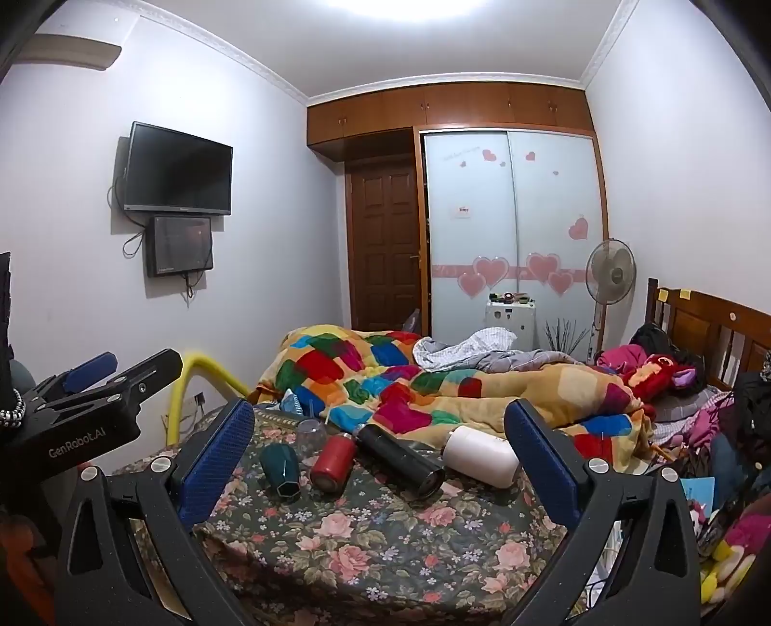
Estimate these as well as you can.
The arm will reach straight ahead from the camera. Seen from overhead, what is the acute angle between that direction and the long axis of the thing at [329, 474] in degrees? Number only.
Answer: 13
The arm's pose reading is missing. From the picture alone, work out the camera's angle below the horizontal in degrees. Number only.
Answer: 13
